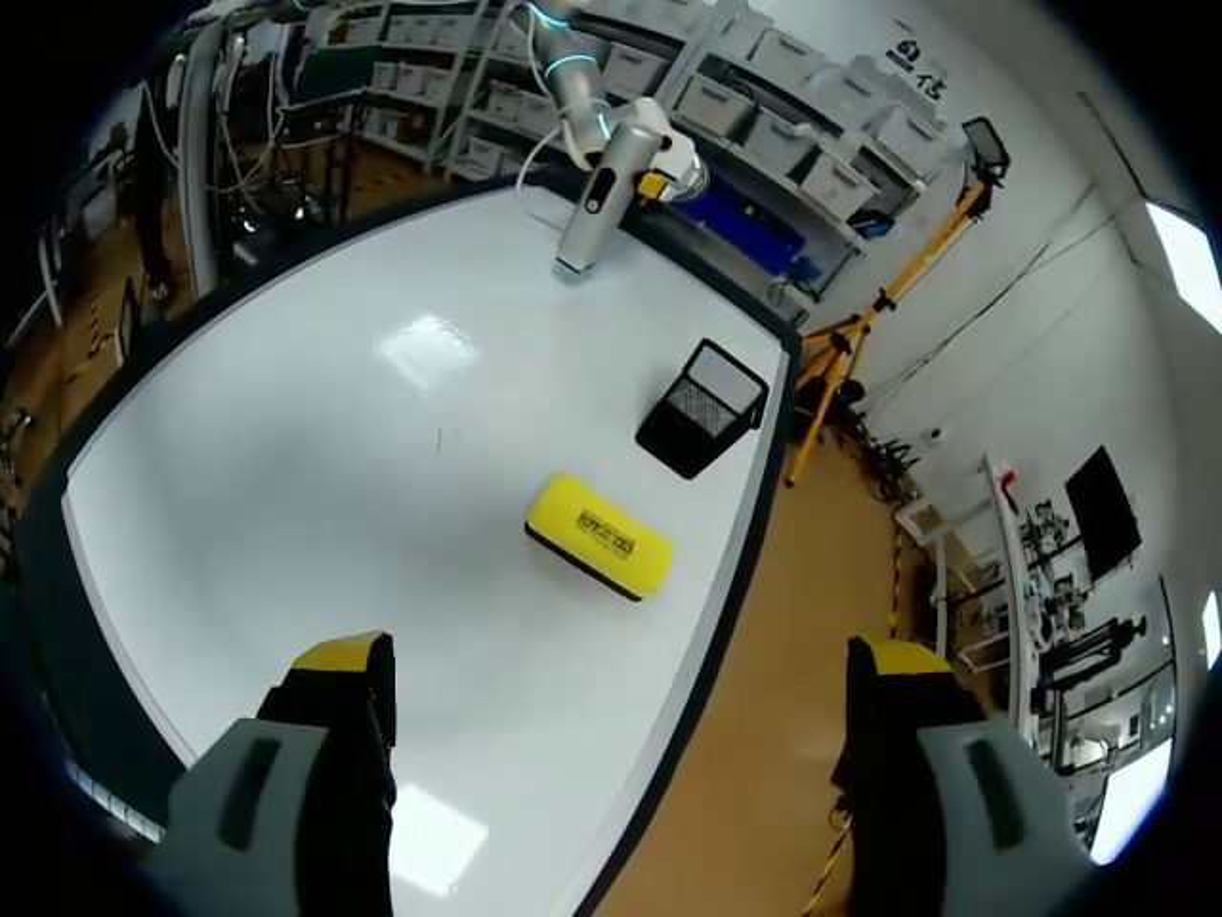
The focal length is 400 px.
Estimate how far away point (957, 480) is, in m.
2.12
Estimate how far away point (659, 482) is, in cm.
37.5
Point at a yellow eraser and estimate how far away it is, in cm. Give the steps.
Position in the image: (583, 526)
Edges: (538, 497), (662, 580)
Size in the image = sqrt((662 - 538)^2 + (580 - 497)^2) = 149 px
Actual size: about 11.3 cm
Distance from the camera = focal length * actual size / size in the image = 400 * 11.3 / 149 = 30.3 cm
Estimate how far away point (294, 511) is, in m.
0.22
